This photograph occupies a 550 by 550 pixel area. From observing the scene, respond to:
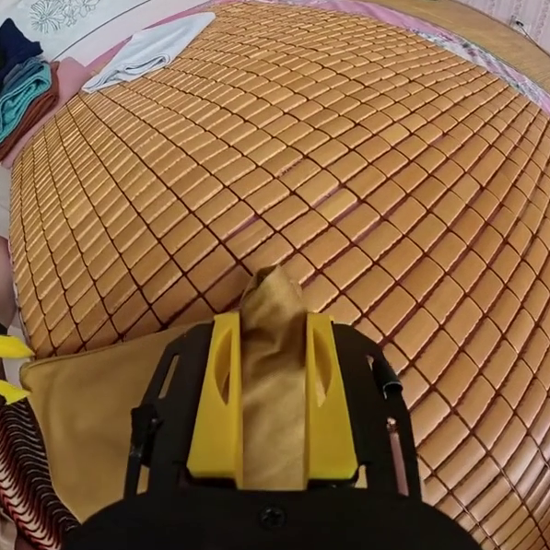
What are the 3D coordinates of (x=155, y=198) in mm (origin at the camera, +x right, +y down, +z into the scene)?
(-132, -88, 267)

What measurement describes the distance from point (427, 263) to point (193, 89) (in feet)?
1.374

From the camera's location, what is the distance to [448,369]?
0.545 feet

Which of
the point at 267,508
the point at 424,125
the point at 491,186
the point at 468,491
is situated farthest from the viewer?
the point at 424,125

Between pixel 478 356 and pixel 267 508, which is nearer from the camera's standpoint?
pixel 267 508

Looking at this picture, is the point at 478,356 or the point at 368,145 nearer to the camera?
the point at 478,356

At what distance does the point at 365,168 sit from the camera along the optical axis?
0.824ft

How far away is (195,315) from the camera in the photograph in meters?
0.207

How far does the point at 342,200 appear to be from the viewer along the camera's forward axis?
238 mm

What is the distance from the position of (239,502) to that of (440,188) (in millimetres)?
299

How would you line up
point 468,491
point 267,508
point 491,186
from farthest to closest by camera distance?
1. point 491,186
2. point 468,491
3. point 267,508

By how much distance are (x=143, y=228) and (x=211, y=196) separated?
0.079m

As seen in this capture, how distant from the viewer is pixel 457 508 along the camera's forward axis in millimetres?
117

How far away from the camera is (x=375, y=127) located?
27.2 centimetres

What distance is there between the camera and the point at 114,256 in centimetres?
24.4

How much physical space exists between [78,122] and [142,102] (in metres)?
0.191

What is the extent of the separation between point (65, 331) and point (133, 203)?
160 mm

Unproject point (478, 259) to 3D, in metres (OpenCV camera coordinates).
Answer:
(0.190, -0.022, 0.200)

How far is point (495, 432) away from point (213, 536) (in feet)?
0.755

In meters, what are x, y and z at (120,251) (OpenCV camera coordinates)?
(-0.162, -0.029, 0.245)

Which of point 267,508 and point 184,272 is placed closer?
point 267,508

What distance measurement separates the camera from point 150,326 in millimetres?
208

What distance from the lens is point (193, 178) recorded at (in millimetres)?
268
